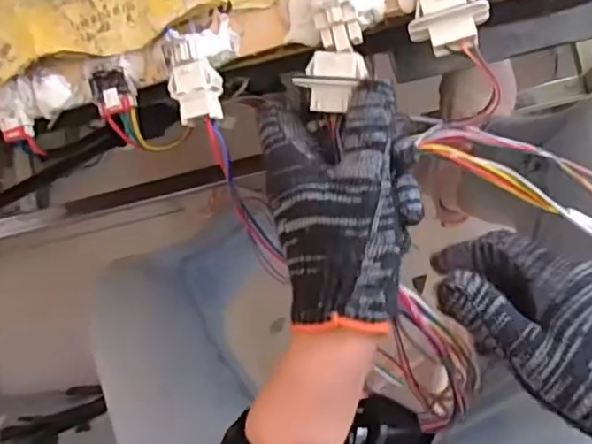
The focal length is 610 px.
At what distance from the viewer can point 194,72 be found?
12.93 inches

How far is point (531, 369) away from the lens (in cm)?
30.0

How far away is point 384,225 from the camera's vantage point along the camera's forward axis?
11.61 inches

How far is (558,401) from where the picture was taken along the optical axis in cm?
29.7

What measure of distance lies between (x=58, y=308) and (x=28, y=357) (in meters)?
0.10

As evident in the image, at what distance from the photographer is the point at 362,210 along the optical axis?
0.961ft

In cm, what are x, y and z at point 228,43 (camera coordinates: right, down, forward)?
(-3.6, -10.1, 33.9)

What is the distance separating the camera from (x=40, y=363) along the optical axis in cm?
124.5

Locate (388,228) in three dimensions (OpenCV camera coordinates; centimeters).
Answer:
(4.6, 0.2, 29.5)

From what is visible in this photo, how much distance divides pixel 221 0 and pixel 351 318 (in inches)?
7.30

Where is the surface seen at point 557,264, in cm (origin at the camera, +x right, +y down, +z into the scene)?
(13.9, 2.1, 31.5)

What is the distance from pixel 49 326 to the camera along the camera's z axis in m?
1.25

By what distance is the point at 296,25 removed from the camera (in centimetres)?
32.8

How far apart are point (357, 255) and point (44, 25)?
0.23 meters

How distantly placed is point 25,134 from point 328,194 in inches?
7.29

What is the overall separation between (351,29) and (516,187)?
141 millimetres

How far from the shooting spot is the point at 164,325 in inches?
26.22

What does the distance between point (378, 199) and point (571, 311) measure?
11.4 cm
